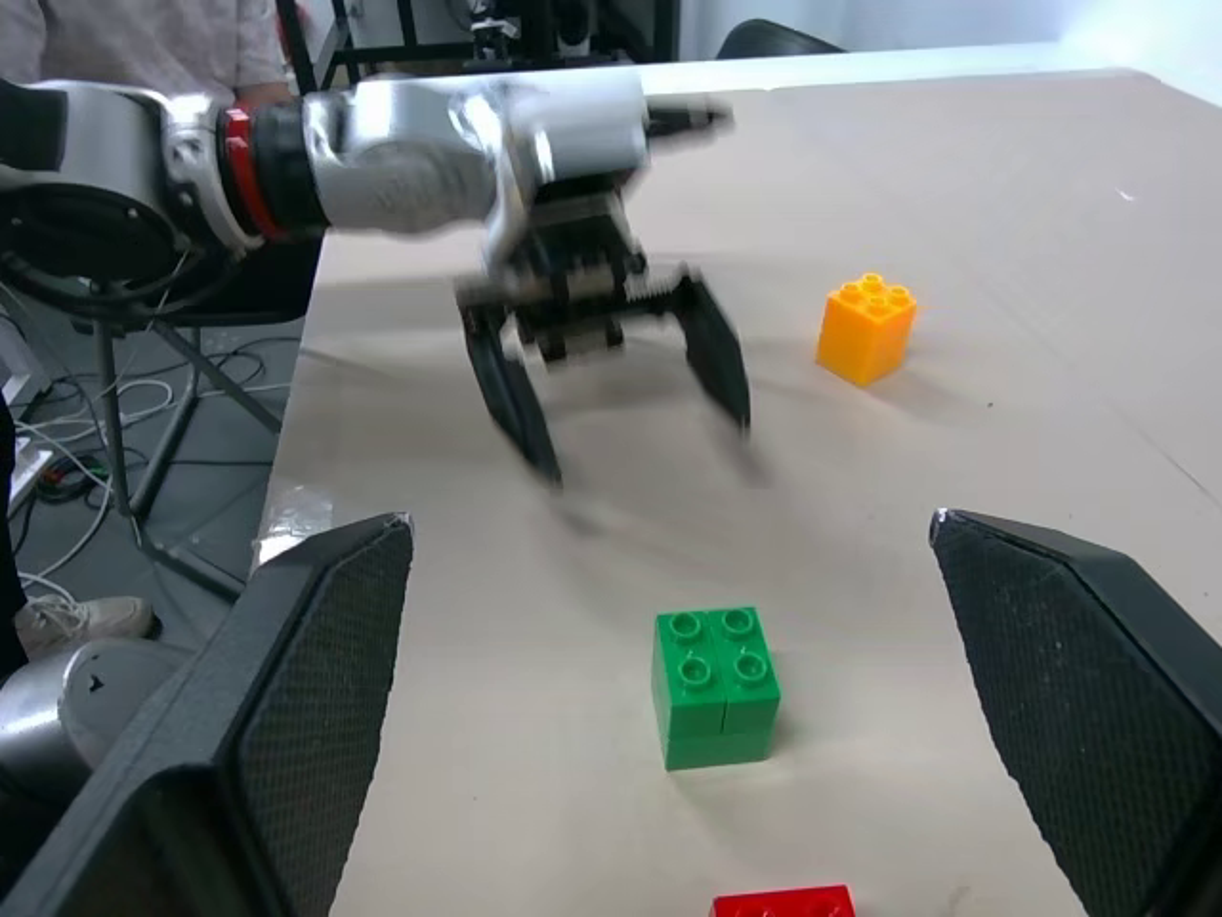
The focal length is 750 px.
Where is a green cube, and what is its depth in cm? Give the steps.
Pixel: (718, 686)
Edges: (708, 610), (724, 765)
Size in the image = √((724 − 708)² + (765 − 610)²) = 156 px
True size ≈ 4.8 cm
Depth = focal length × true size / size in the image = 750 × 4.8 / 156 = 23.1 cm
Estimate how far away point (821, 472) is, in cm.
31.9
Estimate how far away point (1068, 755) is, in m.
0.074
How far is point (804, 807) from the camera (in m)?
0.217
